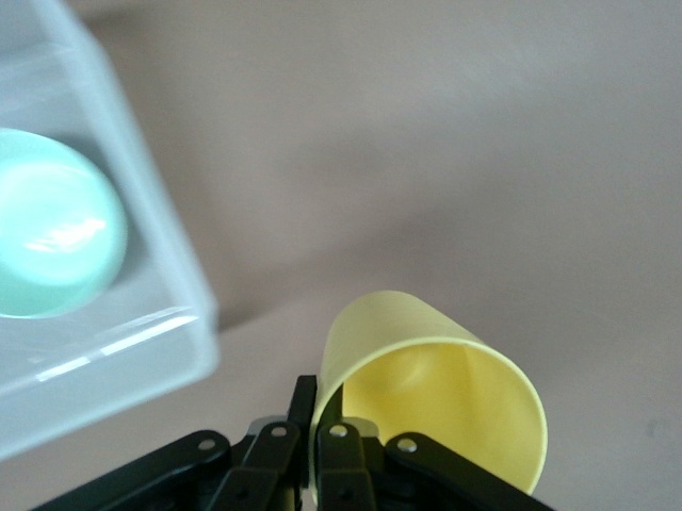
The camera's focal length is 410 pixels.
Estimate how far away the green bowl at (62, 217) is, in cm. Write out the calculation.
Actual span ≈ 12.4 cm
Edge pixels: (63, 145), (63, 312)
Apparent span = 312 - 145 = 167 px
Depth = focal length * actual span / apparent span = 410 * 12.4 / 167 = 30.4 cm
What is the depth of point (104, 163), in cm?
30.3
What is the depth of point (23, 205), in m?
0.30
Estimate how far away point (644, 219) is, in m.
0.40
